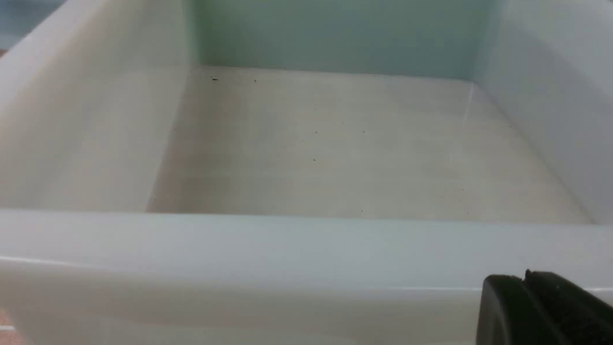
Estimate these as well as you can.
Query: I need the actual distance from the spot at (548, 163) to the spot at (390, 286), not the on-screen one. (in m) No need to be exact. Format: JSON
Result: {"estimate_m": 0.39}
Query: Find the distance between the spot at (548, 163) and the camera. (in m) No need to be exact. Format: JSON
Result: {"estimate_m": 0.46}
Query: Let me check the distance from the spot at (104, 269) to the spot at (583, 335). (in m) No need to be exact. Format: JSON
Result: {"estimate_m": 0.10}
